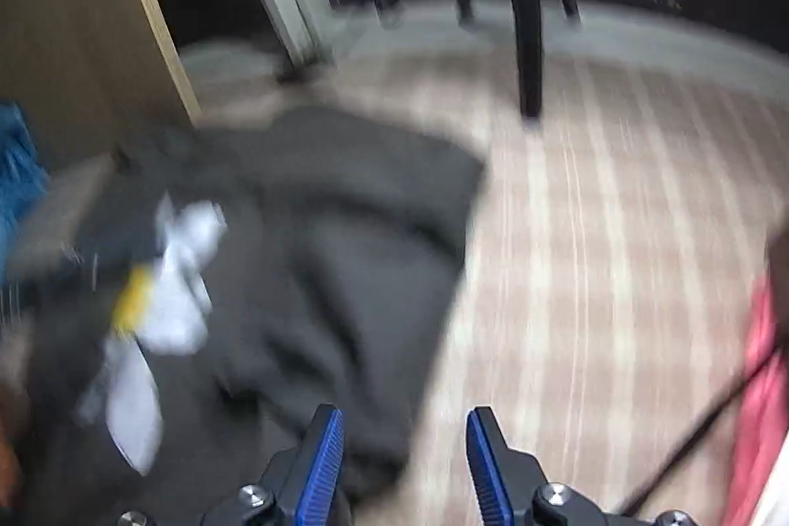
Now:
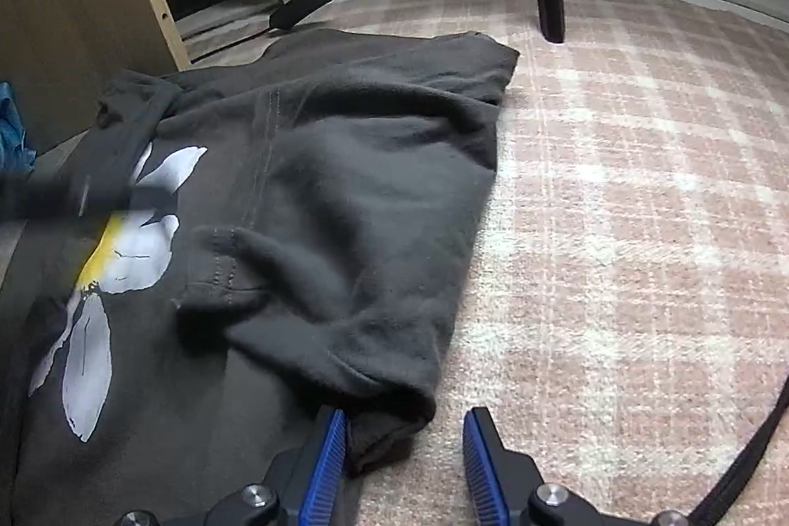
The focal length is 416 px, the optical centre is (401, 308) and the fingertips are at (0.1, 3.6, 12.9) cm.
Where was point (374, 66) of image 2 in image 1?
[368, 163]
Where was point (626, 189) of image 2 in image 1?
[568, 283]
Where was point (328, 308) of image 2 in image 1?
[327, 376]
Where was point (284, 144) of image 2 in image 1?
[290, 230]
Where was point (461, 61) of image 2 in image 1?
[437, 174]
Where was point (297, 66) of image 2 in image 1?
[303, 144]
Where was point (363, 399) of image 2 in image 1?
[354, 454]
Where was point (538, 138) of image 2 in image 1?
[502, 226]
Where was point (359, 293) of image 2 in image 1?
[353, 366]
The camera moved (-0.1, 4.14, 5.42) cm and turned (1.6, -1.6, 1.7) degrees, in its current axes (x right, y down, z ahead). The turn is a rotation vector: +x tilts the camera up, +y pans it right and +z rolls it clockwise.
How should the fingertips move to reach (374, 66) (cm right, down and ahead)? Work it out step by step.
In image 1: (368, 163)
Lens distortion: too large to triangulate
Estimated depth ≈ 19.6 cm
Right of the camera ≈ -1.5 cm
Down from the camera ≈ -13.0 cm
Offset = (right, down, depth) − fingertips = (-1.5, -13.0, 19.6) − (0.1, 3.6, 12.9) = (-1.6, -16.6, 6.7) cm
Between the fingers? no
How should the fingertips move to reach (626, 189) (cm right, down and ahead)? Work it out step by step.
In image 1: (568, 283)
Lens distortion: too large to triangulate
Estimated depth ≈ 15.4 cm
Right of the camera ≈ 9.6 cm
Down from the camera ≈ -5.1 cm
Offset = (right, down, depth) − fingertips = (9.6, -5.1, 15.4) − (0.1, 3.6, 12.9) = (9.5, -8.7, 2.5) cm
Between the fingers? no
